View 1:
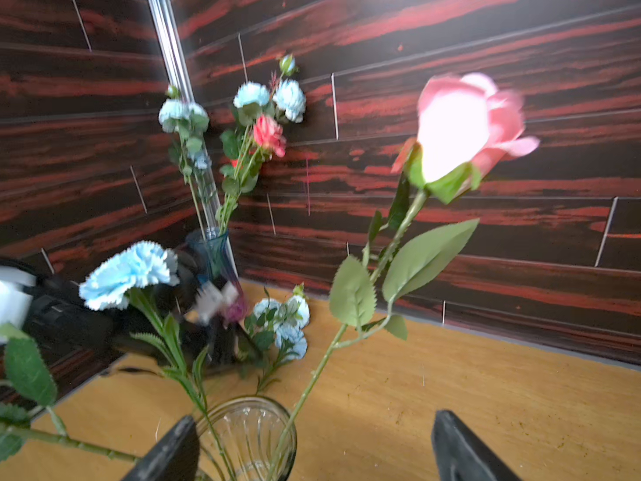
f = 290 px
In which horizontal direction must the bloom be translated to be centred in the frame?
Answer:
Left
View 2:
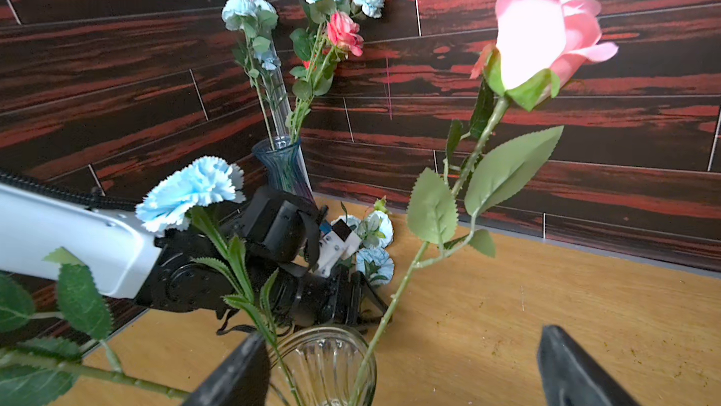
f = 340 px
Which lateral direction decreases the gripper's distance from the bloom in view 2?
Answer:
Left
